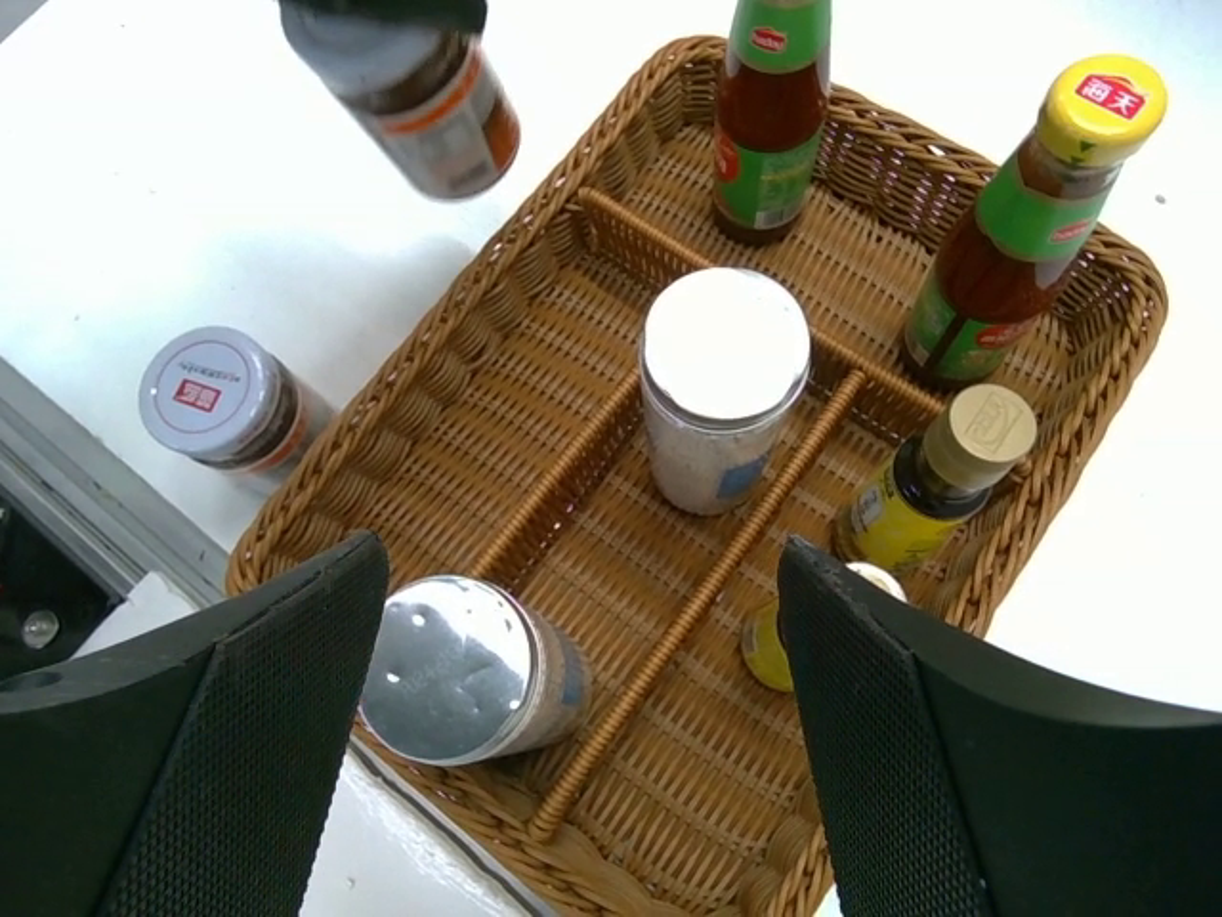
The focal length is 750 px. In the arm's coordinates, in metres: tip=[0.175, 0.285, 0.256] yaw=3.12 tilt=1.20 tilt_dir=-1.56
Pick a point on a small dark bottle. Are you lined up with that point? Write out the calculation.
Small dark bottle: at (936, 478)
Where the gripper would land if it went straight down: (643, 645)
Gap right in the image: about 0.112 m
Gap up in the image: about 0.048 m
Image right, in the arm's axes = (cos(yaw), sin(yaw)) = (cos(3.12), sin(3.12)) = (-1.000, 0.022)
Image up, in the arm's axes = (-sin(yaw), cos(yaw)) = (-0.022, -1.000)
Move = gap right * image right + gap up * image up = 0.112 * (-1.000, 0.022) + 0.048 * (-0.022, -1.000) = (-0.113, -0.046) m
Target = tip + move = (0.175, 0.285) + (-0.113, -0.046) = (0.062, 0.239) m
Distance to move = sqrt((-0.113)^2 + (-0.046)^2) = 0.122 m
Lined up (within 0.02 m)? 0.122 >= 0.02, so no
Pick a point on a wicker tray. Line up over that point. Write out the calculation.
Wicker tray: at (430, 373)
Where the gripper would land if it went straight down: (643, 645)
Gap right in the image: about -0.105 m
Gap up in the image: about 0.133 m
Image right, in the arm's axes = (cos(yaw), sin(yaw)) = (cos(3.12), sin(3.12)) = (-1.000, 0.022)
Image up, in the arm's axes = (-sin(yaw), cos(yaw)) = (-0.022, -1.000)
Move = gap right * image right + gap up * image up = -0.105 * (-1.000, 0.022) + 0.133 * (-0.022, -1.000) = (0.102, -0.135) m
Target = tip + move = (0.175, 0.285) + (0.102, -0.135) = (0.277, 0.150) m
Distance to move = sqrt(0.102^2 + (-0.135)^2) = 0.169 m
Lined up already (within 0.02 m)? 0.169 >= 0.02, so no
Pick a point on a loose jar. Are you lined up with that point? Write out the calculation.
Loose jar: at (220, 398)
Where the gripper would land if it went straight down: (643, 645)
Gap right in the image: about -0.183 m
Gap up in the image: about 0.101 m
Image right, in the arm's axes = (cos(yaw), sin(yaw)) = (cos(3.12), sin(3.12)) = (-1.000, 0.022)
Image up, in the arm's axes = (-sin(yaw), cos(yaw)) = (-0.022, -1.000)
Move = gap right * image right + gap up * image up = -0.183 * (-1.000, 0.022) + 0.101 * (-0.022, -1.000) = (0.181, -0.105) m
Target = tip + move = (0.175, 0.285) + (0.181, -0.105) = (0.356, 0.180) m
Distance to move = sqrt(0.181^2 + (-0.105)^2) = 0.209 m
Lined up (within 0.02 m)? 0.209 >= 0.02, so no
